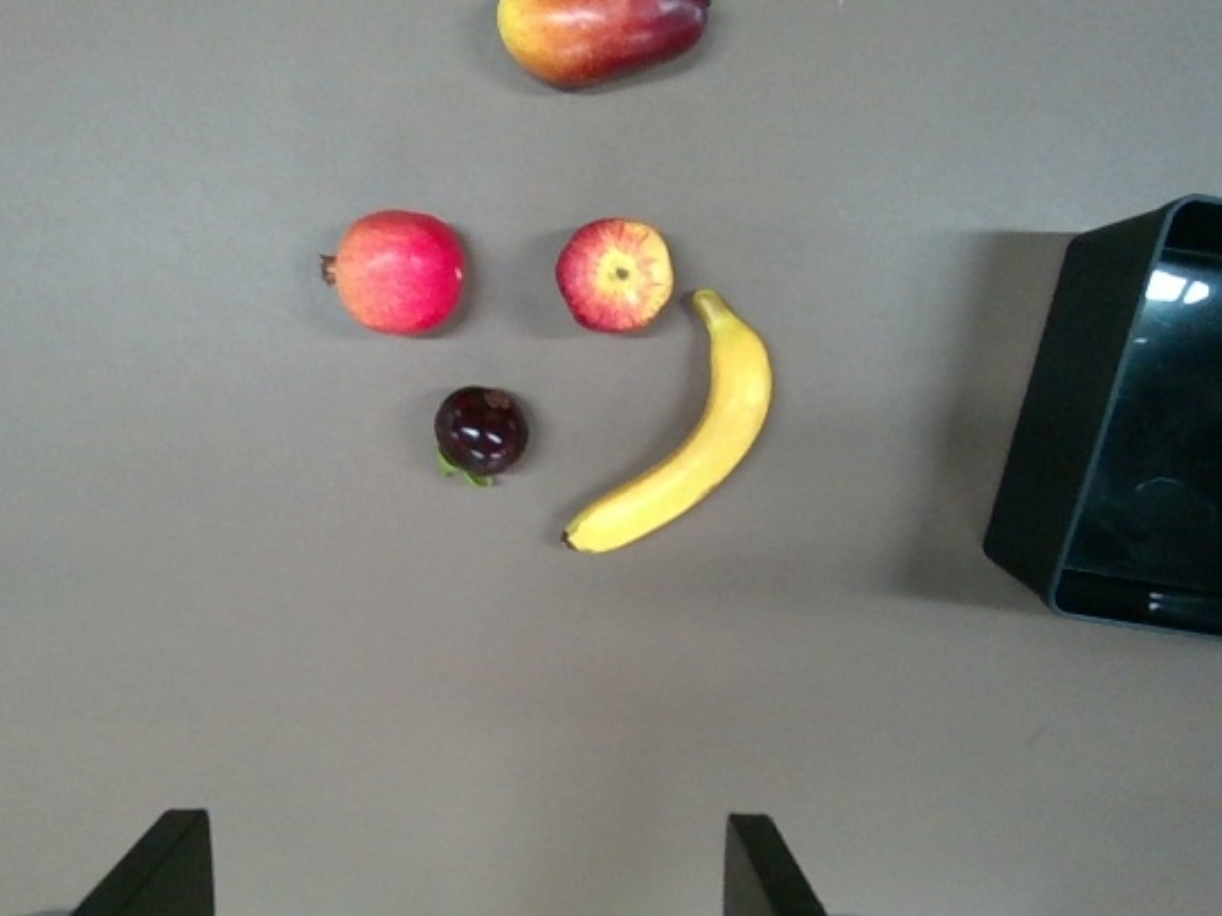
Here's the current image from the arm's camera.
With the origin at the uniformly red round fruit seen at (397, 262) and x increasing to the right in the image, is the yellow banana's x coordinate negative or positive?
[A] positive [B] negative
A
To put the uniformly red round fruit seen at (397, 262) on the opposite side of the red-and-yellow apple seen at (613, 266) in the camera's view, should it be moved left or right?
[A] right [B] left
A
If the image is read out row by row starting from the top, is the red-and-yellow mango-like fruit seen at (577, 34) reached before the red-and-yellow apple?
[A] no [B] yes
B
